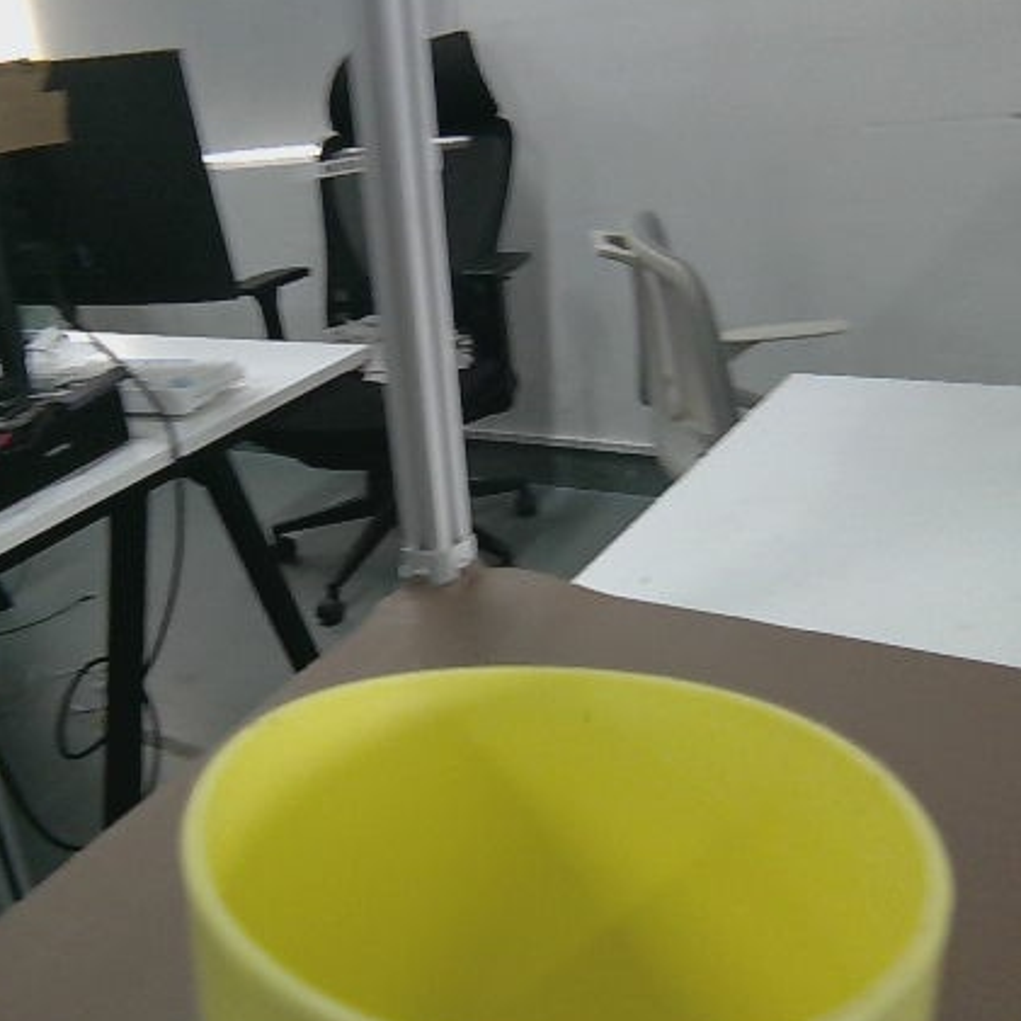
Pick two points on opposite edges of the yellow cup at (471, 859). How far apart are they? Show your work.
True span ≈ 7.0 cm
Opposite edges: (183, 859), (944, 859)
Span in pixels = 944 - 183 = 761 px
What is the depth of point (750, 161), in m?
2.415
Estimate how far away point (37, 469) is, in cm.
123.0
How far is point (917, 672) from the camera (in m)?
0.548
